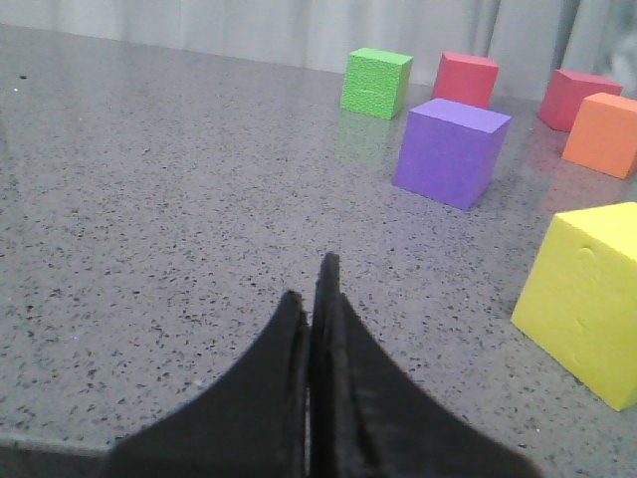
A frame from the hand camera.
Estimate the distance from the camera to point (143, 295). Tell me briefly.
Looks like 8.9 inches.

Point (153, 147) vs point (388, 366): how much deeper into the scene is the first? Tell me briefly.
11.6 inches, approximately.

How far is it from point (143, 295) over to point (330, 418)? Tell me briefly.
Just about 6.6 inches.

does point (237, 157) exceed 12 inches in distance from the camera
yep

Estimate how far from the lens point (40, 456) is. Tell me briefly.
About 6.1 inches.

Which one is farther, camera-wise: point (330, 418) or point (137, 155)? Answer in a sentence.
Point (137, 155) is the farther one.

